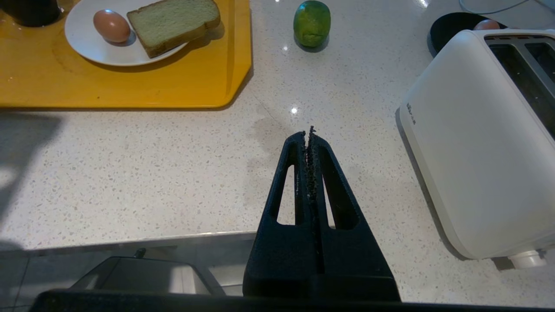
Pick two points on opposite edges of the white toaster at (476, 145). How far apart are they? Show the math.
Real size: about 24.2 cm
Edges: (476, 30), (476, 258)
Apparent size = 258 - 30 = 228 px
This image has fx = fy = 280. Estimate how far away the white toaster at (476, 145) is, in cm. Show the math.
Depth = focal length * real size / apparent size = 280 * 24.2 / 228 = 29.7 cm
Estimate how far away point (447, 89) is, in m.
0.31
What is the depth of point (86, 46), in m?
0.42
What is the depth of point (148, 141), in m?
0.37
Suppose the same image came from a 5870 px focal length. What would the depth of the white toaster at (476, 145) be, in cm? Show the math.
Depth = focal length * real size / apparent size = 5870 * 24.2 / 228 = 623.0 cm
